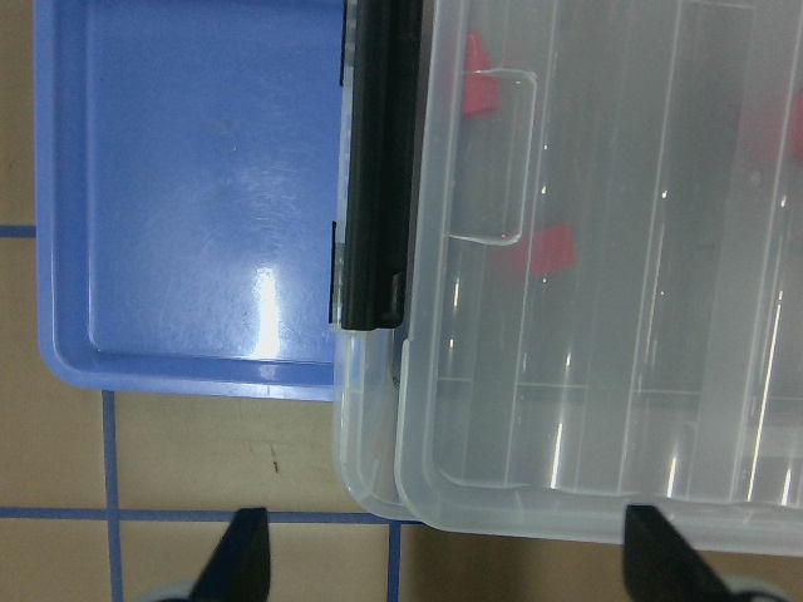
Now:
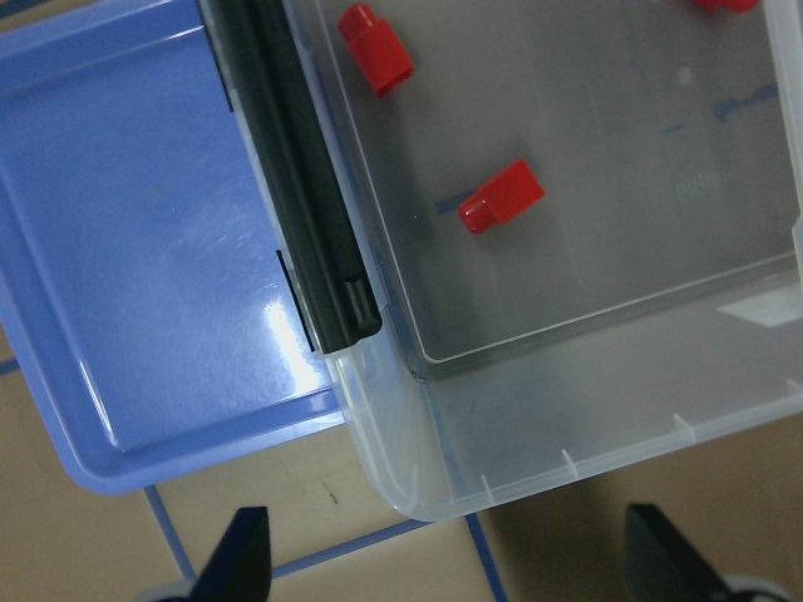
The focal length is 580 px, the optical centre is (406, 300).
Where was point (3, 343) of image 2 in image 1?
[26, 208]
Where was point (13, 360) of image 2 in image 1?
[30, 228]
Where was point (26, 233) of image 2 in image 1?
[90, 117]
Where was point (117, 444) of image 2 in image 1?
[94, 341]
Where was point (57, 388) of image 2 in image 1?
[61, 269]
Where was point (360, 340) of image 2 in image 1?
[377, 329]
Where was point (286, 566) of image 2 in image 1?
[205, 513]
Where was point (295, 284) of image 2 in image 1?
[338, 257]
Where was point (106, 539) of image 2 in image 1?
[47, 427]
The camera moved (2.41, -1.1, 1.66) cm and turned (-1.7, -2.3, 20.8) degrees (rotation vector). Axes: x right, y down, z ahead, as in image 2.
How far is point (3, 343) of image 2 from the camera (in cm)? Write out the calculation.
Same point in image 1: (26, 208)
Lens distortion: small
Corrected for the turn = (26, 208) rotated by (1.7, 2.3, -20.8) degrees = (47, 327)
Disparity in x = 47 - 3 = 44 px
Pixels from centre = 47 - 406 = -359 px
Depth = (focal length * move right - pixels from centre * move ahead) / disparity = (580 * 2.41 - (-359) * 1.66) / 44 = (1397.8 - (-595.94)) / 44 = 1993.74 / 44 = 45.3 cm
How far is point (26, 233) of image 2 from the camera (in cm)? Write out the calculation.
Same point in image 1: (90, 117)
Lens distortion: small
Corrected for the turn = (90, 117) rotated by (1.7, 2.3, -20.8) degrees = (71, 221)
Disparity in x = 71 - 26 = 45 px
Pixels from centre = 71 - 406 = -335 px
Depth = (focal length * move right - pixels from centre * move ahead) / disparity = (580 * 2.41 - (-335) * 1.66) / 45 = (1397.8 - (-556.1)) / 45 = 1953.9 / 45 = 43.4 cm
